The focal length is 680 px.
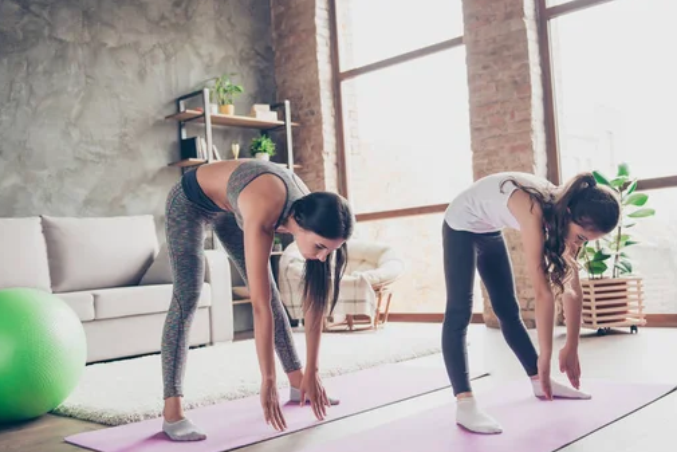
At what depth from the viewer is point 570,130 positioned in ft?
15.1

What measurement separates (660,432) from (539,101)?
3.12 metres

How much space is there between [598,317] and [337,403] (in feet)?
6.77

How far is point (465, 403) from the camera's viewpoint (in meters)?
1.96

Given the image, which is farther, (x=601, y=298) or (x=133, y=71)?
(x=133, y=71)

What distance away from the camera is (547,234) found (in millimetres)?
1797

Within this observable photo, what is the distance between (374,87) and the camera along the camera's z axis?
5.79 meters

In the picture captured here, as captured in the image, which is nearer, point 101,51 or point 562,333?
point 562,333

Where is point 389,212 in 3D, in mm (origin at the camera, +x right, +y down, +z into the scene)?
(414, -109, 5524)

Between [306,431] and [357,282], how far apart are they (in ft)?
8.85

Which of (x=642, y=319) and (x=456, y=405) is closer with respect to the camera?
(x=456, y=405)

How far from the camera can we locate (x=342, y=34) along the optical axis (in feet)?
19.6

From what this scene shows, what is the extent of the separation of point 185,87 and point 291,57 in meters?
1.04

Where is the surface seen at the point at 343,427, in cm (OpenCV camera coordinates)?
(2, 61, 207)

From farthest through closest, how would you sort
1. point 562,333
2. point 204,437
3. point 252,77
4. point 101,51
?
point 252,77 > point 101,51 > point 562,333 > point 204,437

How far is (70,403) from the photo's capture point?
2.56 meters

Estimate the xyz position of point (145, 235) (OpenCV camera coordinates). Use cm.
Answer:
(-132, 6, 466)

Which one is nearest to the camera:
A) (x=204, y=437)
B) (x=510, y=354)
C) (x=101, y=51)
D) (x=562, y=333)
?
(x=204, y=437)

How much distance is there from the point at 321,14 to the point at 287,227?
446cm

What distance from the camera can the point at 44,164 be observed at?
15.3 ft

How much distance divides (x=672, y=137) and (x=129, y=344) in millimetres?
3463

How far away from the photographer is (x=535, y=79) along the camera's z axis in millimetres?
4497

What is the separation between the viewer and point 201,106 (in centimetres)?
552
